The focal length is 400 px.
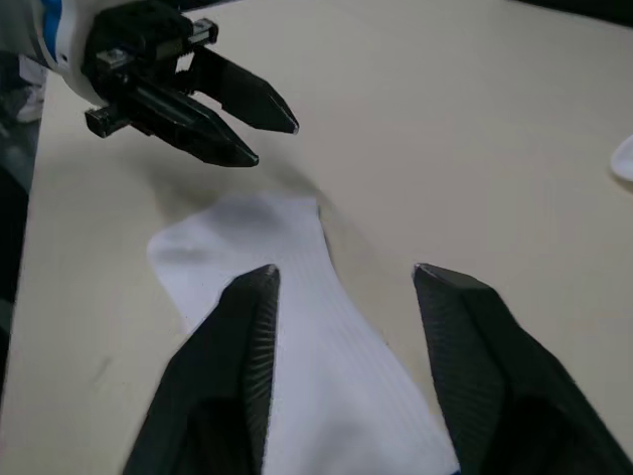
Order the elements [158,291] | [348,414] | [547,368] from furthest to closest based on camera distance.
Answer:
1. [158,291]
2. [348,414]
3. [547,368]

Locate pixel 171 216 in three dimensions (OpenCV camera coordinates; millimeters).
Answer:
(-96, -14, 260)

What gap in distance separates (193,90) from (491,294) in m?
0.226

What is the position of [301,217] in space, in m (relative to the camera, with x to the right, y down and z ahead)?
(-0.010, -0.012, 0.250)

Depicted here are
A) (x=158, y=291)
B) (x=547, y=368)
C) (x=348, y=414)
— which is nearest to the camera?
(x=547, y=368)

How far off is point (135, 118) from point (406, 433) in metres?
0.198

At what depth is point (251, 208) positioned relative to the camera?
0.851 ft

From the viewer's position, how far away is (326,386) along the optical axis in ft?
0.546

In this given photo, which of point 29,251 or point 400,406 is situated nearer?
point 400,406

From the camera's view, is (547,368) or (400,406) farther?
(400,406)

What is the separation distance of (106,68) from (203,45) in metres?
0.062

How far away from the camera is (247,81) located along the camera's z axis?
0.228 metres

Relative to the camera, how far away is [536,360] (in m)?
0.062

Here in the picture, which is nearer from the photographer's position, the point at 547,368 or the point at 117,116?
the point at 547,368

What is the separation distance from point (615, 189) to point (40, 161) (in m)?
0.424

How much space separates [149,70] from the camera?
19.7cm

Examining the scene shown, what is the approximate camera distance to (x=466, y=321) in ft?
0.231

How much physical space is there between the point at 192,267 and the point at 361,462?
0.446ft

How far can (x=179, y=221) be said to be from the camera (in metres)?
0.256

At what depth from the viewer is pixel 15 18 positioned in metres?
0.207

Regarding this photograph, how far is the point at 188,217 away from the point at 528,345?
0.748 ft

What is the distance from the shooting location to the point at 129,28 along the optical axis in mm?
188

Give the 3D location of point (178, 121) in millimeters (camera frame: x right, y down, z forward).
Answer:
(-67, -56, 190)
